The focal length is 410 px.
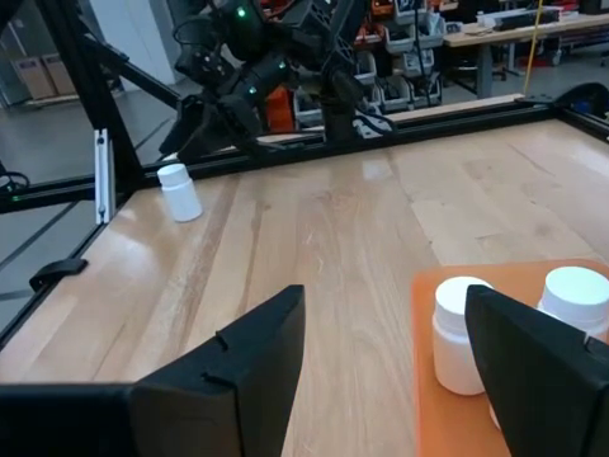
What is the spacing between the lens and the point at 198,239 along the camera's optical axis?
0.517m

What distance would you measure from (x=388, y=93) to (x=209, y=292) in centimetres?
213.0

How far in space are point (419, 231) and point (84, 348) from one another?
13.36 inches

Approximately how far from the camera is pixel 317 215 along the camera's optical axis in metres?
0.510

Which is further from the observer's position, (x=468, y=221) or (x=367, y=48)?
(x=367, y=48)

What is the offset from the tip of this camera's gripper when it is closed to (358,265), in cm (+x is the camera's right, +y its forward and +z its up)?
(3.3, 29.7, -1.8)

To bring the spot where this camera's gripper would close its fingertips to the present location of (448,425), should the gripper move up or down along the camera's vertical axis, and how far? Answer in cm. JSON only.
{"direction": "down", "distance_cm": 10.2}

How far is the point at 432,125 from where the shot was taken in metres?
0.671

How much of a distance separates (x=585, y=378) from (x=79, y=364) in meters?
0.395

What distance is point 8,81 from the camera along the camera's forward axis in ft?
16.591

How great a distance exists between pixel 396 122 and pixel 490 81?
1.998 metres

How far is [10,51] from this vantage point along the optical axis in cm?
493.6

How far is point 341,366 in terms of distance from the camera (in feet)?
0.989

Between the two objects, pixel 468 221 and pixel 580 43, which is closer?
pixel 468 221

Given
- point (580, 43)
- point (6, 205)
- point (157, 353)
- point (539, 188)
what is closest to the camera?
point (157, 353)

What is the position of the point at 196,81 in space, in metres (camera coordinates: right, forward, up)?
(-0.134, 0.529, 0.184)

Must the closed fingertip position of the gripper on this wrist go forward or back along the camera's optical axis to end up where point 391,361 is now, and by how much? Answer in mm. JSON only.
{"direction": "forward", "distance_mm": 187}

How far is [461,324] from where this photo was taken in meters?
0.228

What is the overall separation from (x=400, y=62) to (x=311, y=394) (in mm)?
2167

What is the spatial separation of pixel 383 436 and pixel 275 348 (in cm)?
20.7

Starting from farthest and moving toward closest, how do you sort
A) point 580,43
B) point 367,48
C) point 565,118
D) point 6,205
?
1. point 580,43
2. point 367,48
3. point 6,205
4. point 565,118

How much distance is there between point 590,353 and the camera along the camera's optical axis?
0.205 feet

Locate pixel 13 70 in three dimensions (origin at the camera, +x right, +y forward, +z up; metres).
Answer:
(-3.342, 5.048, 1.825)

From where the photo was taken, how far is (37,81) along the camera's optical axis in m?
5.092

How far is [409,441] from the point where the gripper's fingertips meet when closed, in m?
0.178

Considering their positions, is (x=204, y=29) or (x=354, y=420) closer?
(x=354, y=420)

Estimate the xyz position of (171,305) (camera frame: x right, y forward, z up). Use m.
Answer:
(-0.127, 0.409, -0.074)
